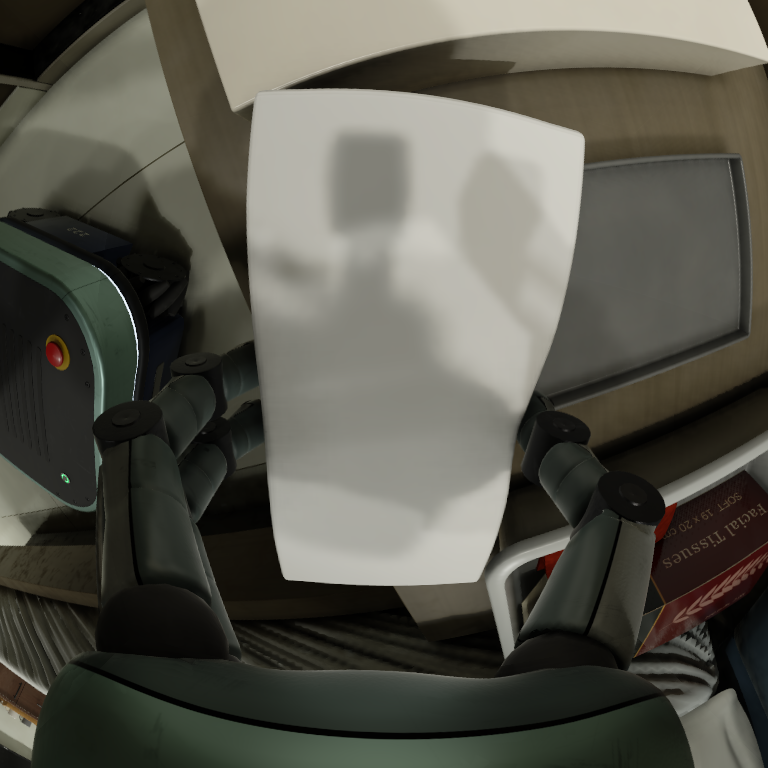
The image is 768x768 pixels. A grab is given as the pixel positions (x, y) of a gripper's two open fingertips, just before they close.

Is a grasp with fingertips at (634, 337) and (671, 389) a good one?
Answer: No

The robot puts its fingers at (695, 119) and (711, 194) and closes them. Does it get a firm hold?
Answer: Yes

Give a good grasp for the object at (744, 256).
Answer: [[664, 341], [664, 382]]

